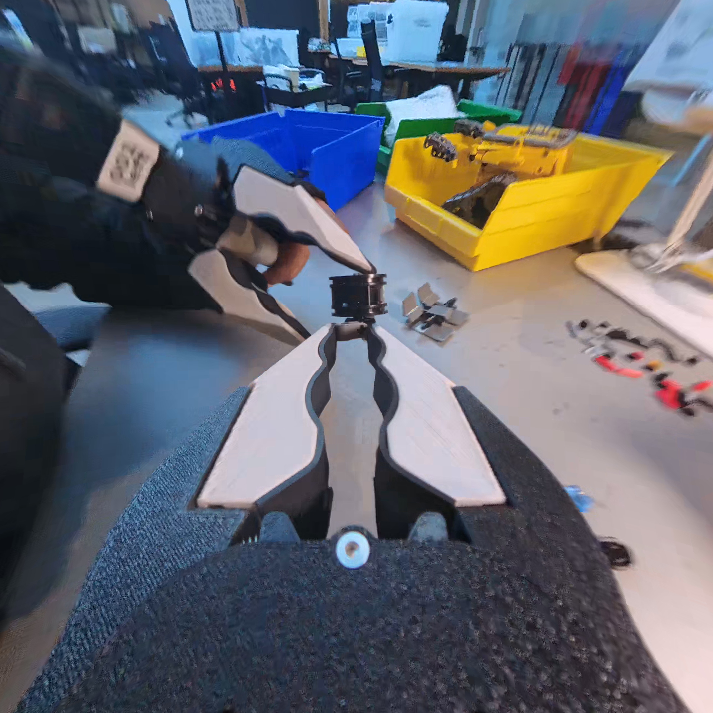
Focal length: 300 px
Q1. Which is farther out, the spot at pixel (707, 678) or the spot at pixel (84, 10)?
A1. I'd go with the spot at pixel (84, 10).

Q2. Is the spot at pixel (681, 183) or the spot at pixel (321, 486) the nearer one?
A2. The spot at pixel (321, 486), it seems.

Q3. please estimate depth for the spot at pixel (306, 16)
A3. 4.81 m, roughly.

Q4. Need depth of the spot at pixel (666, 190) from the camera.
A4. Looks like 2.74 m.

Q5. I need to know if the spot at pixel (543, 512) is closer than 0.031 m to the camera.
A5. no

